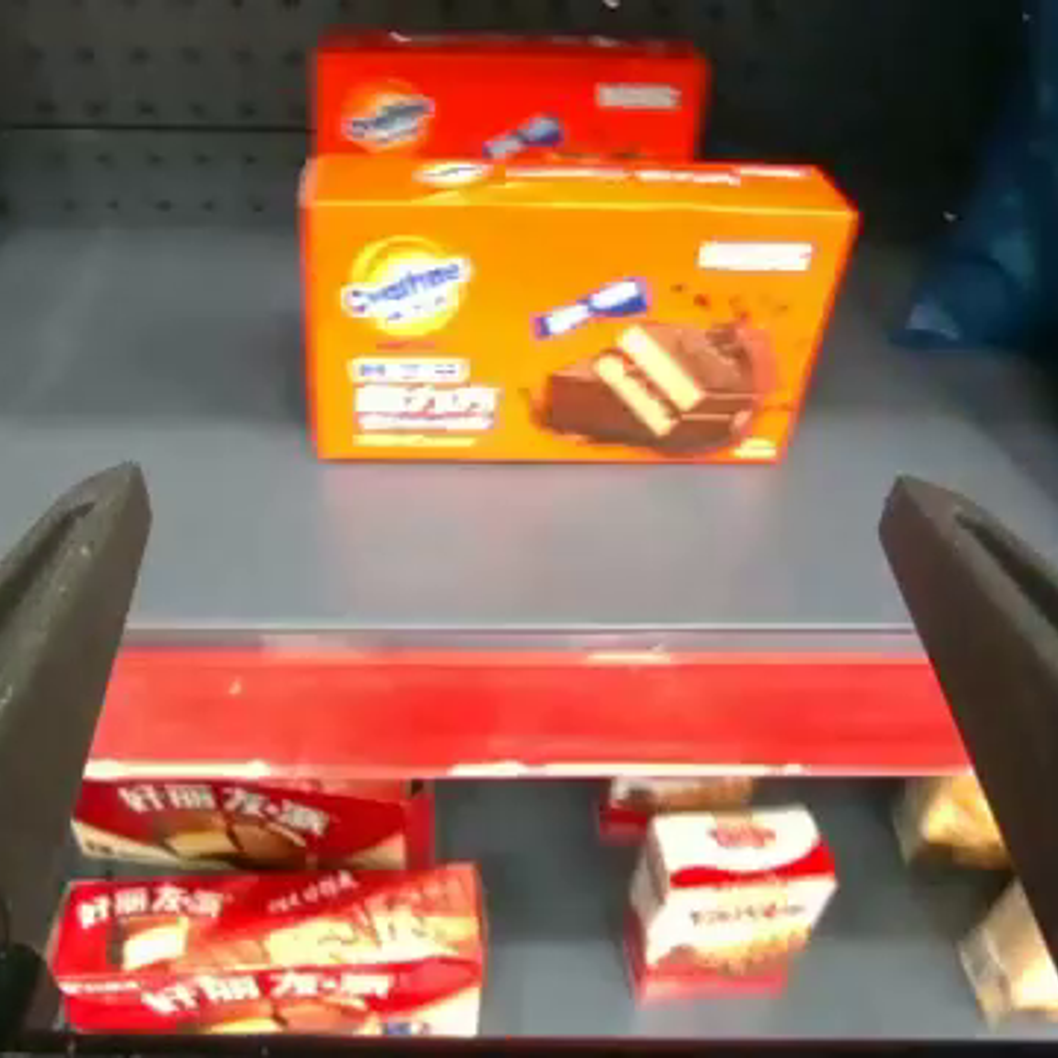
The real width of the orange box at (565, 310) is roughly 105 mm.
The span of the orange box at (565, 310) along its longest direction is 177 mm.
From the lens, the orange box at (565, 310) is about 326 mm away.
